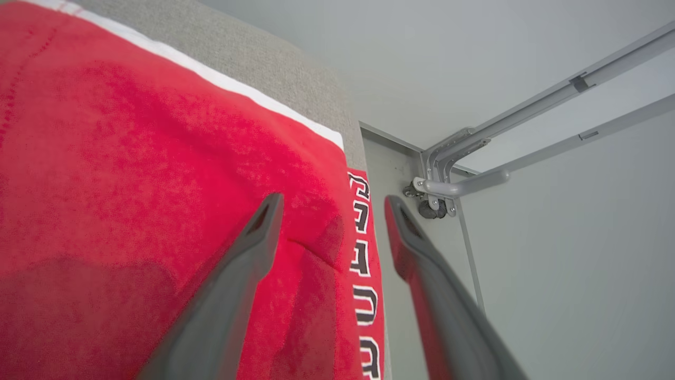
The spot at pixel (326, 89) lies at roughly 277 millimeters from the camera.
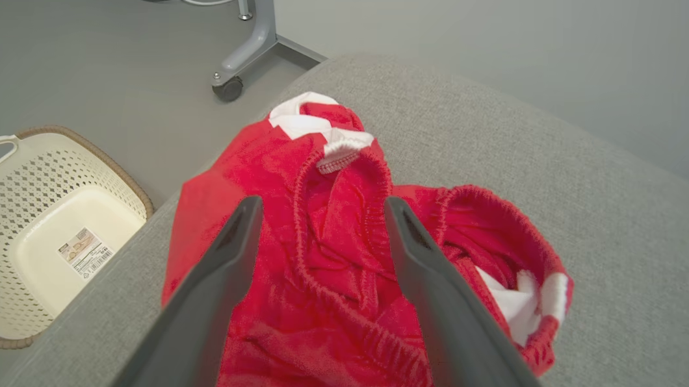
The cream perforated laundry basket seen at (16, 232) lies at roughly 509 millimeters from the camera.
